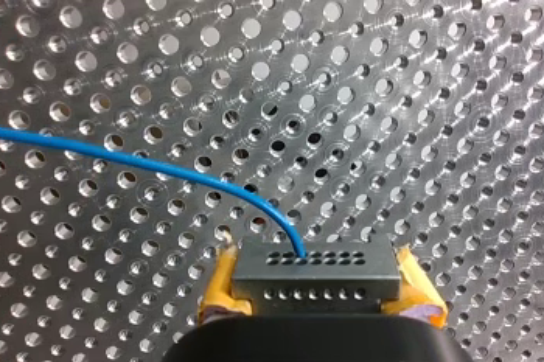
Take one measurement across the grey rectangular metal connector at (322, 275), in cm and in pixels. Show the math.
Physical span ~ 3.9 cm
Endpoints: (233, 277), (398, 275)
Span in the image = sqrt((398 - 233)**2 + (277 - 275)**2) = 165 px
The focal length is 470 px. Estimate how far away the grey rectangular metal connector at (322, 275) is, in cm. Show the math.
Depth = focal length * physical span / span in the image = 470 * 3.9 / 165 = 11.1 cm
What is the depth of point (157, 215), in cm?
25.2
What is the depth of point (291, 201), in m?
0.26
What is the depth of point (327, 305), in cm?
11.4
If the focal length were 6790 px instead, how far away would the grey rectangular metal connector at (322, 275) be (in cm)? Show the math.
Depth = focal length * physical span / span in the image = 6790 * 3.9 / 165 = 160.5 cm
